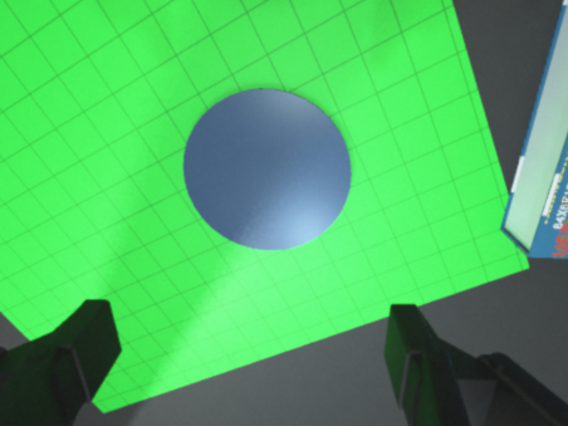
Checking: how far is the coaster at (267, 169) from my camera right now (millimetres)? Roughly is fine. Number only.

214

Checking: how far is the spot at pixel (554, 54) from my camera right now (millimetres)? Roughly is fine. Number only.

179

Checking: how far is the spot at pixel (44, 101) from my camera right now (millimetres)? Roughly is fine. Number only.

211

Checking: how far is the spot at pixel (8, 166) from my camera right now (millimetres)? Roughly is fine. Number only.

230

